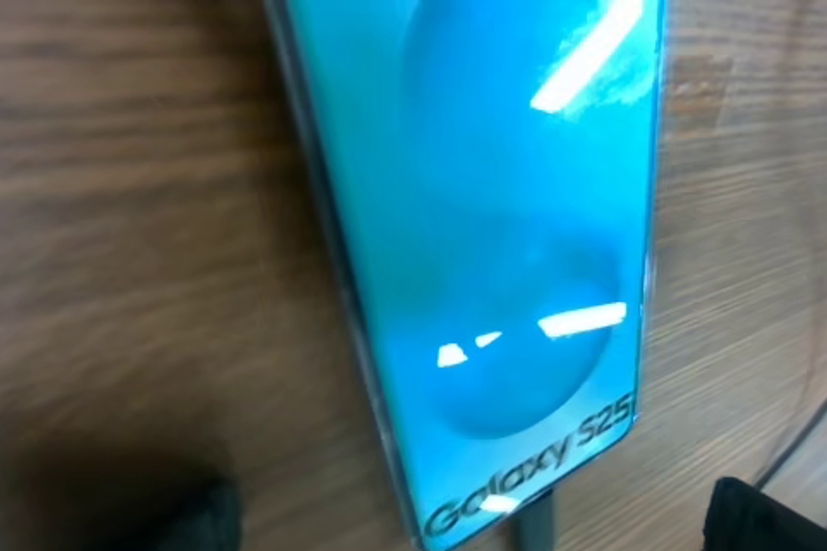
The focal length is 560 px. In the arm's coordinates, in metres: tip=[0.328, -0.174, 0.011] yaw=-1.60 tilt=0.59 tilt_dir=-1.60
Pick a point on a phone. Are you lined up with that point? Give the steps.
Phone: pixel (479, 102)
Spot straight below the gripper: (424, 452)
Error right in the picture ≈ 0.010 m
Error up in the picture ≈ 0.063 m
Picture right, in the arm's axes = (cos(yaw), sin(yaw)) = (cos(-1.60), sin(-1.60)) = (-0.029, -1.000)
Picture up, in the arm's axes = (-sin(yaw), cos(yaw)) = (1.000, -0.029)
Move = error right · picture right + error up · picture up = 0.010 · (-0.029, -1.000) + 0.063 · (1.000, -0.029) = (0.063, -0.012) m
Target = tip + move = (0.328, -0.174) + (0.063, -0.012) = (0.391, -0.186) m
Length of the move = √(0.063² + (-0.012)²) = 0.064 m
Lined up (within 0.02 m)? 0.064 ≥ 0.02, so no
